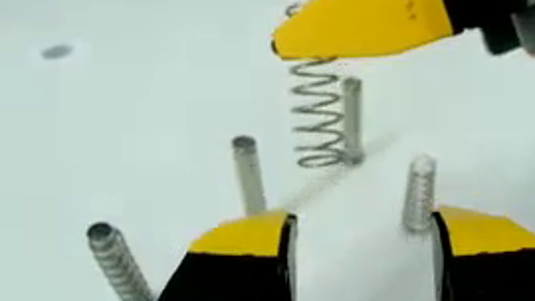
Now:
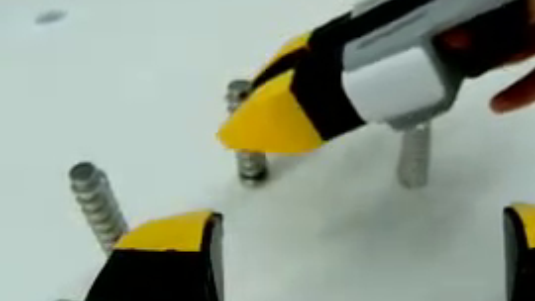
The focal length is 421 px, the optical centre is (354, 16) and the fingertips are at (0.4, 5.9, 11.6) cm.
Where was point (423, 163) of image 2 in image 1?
[428, 209]
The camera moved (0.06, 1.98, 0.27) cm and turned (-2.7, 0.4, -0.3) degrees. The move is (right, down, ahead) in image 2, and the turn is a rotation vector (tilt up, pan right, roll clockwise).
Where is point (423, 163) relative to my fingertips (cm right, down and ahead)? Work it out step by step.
Same point in image 1: (428, 209)
Lens distortion: too large to triangulate
Depth by eye ≈ 20.9 cm
Right of the camera ≈ 3.6 cm
Down from the camera ≈ 7.7 cm
Offset = (right, down, depth) - fingertips = (3.6, 7.7, 20.9) - (0.4, 5.9, 11.6) = (3.2, 1.8, 9.3) cm
Between the fingers? no
